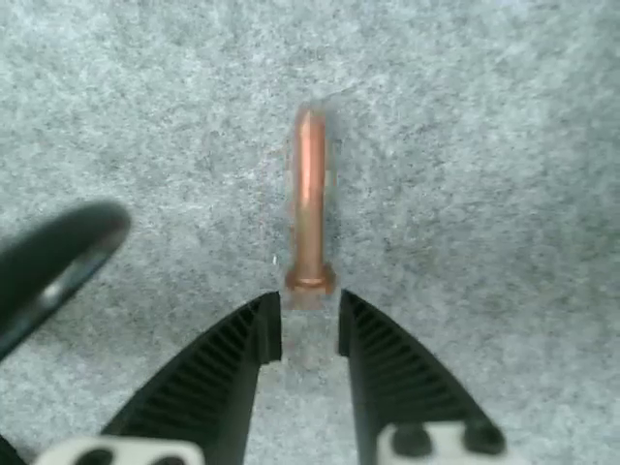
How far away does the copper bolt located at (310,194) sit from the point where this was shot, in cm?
15.3 cm or so.

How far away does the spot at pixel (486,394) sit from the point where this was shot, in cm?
20.4 cm or so.

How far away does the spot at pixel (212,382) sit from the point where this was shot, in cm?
9.5 cm or so.

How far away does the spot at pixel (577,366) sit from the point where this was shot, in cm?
19.3 cm or so.

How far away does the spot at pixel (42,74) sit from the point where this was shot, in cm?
15.4 cm or so.

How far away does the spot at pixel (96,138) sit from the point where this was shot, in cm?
16.4 cm or so.

